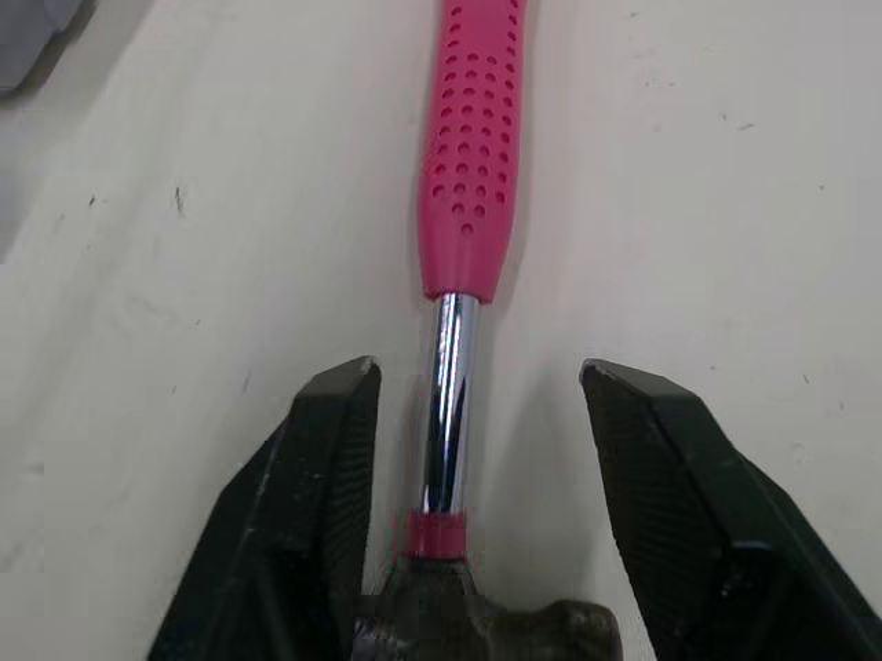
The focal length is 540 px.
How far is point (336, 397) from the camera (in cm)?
7.7
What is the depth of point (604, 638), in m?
0.094
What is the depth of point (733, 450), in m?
0.066
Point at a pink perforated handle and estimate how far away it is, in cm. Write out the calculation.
Location: (470, 165)
Edge pixels: (428, 145), (518, 152)
Size in the image = √((518 − 428)² + (152 − 145)²) = 90 px
Real size ≈ 2.1 cm
Depth = focal length × real size / size in the image = 540 × 2.1 / 90 = 12.6 cm
